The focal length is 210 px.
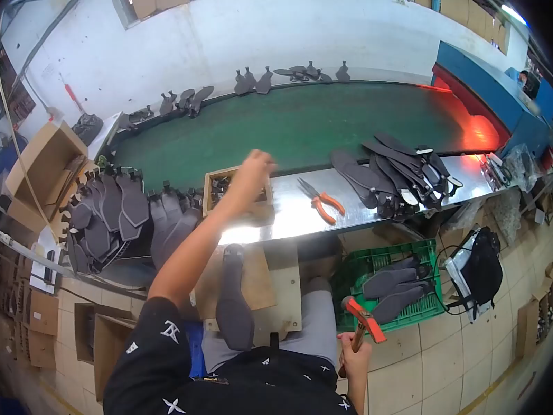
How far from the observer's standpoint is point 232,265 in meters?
0.464

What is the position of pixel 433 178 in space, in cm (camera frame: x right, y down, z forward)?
(54.8, -10.4, 58.2)

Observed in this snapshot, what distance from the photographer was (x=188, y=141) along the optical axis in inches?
31.77

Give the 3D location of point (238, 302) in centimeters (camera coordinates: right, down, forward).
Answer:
(-8.1, 20.7, 42.4)

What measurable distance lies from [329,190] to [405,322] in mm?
545

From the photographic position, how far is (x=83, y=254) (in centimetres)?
40.1

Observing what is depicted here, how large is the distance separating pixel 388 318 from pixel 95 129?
1.777m

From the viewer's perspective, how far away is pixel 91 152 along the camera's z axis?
0.853m

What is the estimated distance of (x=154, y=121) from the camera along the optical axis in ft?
3.034

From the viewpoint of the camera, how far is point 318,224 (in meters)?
0.546

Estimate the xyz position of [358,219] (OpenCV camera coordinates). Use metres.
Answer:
(0.220, 0.031, 0.543)

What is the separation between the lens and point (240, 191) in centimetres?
42.0

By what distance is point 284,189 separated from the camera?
0.615 meters

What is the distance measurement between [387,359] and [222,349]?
3.477ft

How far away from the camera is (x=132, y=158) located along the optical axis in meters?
0.846

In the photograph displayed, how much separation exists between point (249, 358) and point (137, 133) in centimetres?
116.8

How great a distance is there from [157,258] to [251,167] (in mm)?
336

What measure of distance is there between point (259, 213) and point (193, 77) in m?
1.580
